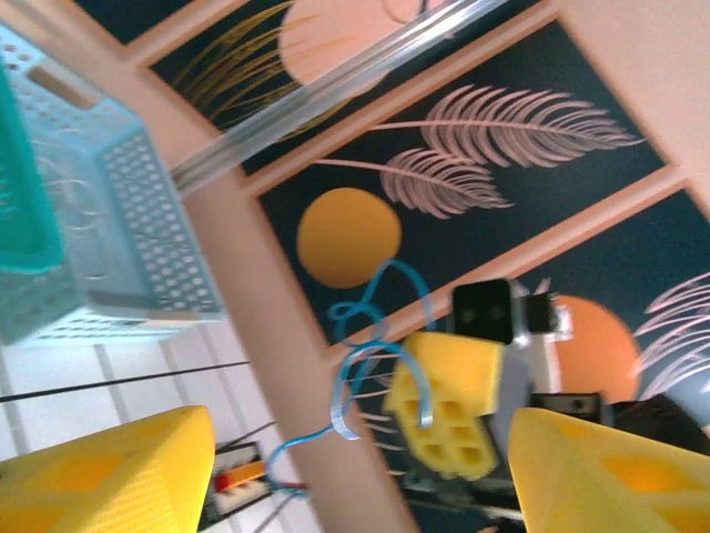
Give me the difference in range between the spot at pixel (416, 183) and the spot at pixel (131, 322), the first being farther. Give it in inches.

14.8

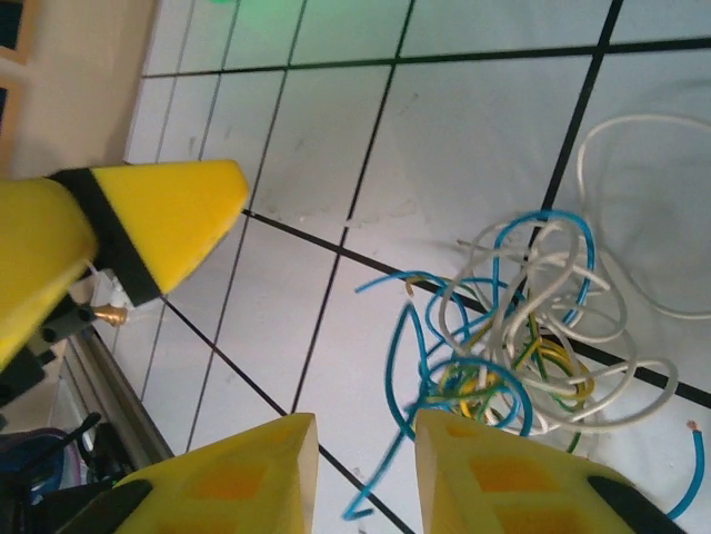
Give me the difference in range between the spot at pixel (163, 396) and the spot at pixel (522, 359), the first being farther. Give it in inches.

8.8

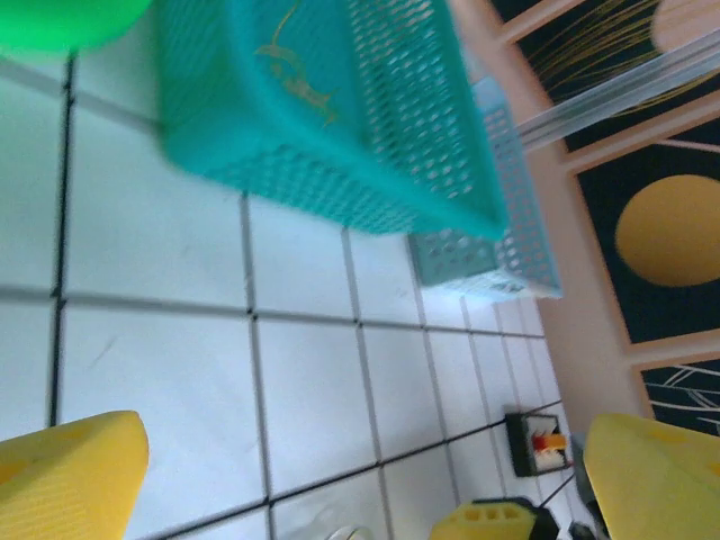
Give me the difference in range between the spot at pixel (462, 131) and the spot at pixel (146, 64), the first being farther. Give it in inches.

4.7

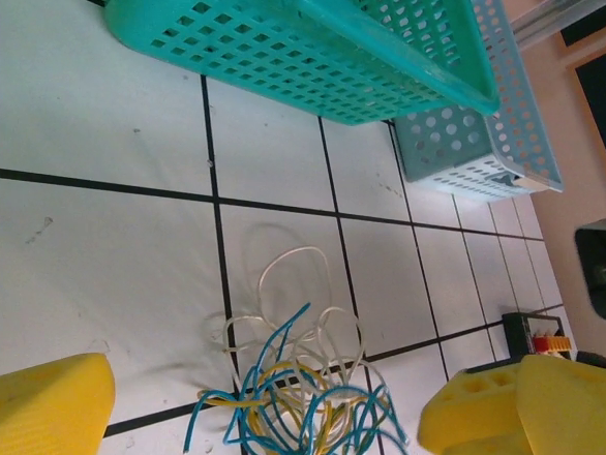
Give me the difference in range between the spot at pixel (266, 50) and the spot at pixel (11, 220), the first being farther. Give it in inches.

1.9

